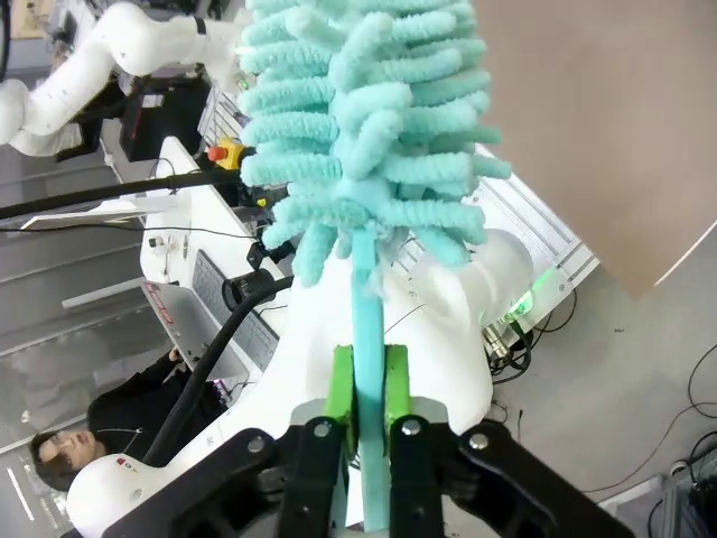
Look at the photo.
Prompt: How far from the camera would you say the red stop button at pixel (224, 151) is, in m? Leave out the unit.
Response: 0.993

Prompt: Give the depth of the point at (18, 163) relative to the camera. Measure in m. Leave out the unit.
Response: 2.828

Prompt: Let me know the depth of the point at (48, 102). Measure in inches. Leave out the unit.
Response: 23.9

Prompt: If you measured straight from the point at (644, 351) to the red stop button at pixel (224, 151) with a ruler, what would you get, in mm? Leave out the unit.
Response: 1459

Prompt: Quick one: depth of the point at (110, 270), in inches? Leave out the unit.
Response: 112.2

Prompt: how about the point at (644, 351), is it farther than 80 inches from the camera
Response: No

